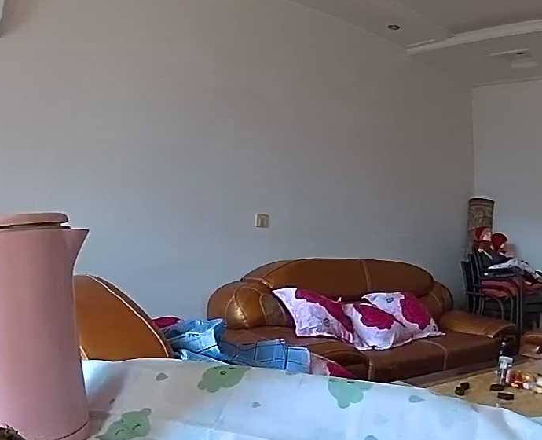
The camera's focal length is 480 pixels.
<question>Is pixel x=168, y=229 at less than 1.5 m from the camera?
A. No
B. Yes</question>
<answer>A.</answer>
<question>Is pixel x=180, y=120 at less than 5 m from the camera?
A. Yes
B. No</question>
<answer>A.</answer>
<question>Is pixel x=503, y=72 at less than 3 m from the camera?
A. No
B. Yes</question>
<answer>A.</answer>
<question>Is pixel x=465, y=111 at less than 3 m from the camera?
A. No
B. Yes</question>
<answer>A.</answer>
